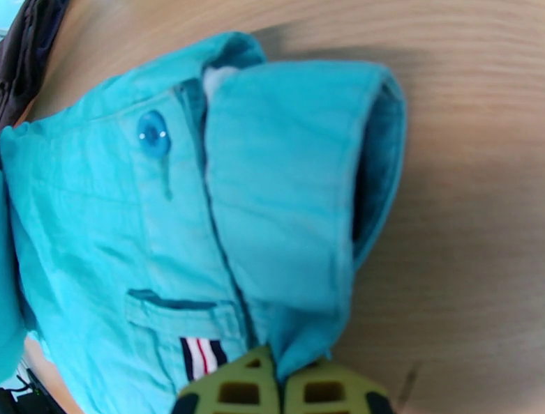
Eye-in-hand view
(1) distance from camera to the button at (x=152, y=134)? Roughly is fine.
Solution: 10 centimeters.
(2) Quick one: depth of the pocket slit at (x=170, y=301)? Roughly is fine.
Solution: 12 centimeters.
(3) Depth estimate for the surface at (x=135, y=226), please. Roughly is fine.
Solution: 13 centimeters.
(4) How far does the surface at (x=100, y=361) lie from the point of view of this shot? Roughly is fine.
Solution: 16 centimeters.
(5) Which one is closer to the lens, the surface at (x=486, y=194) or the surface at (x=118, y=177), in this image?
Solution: The surface at (x=486, y=194).
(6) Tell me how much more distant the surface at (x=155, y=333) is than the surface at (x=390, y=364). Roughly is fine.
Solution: 3 centimeters.
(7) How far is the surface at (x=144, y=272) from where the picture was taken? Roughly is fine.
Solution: 13 centimeters.
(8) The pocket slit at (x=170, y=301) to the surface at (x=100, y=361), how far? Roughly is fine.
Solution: 11 centimeters.
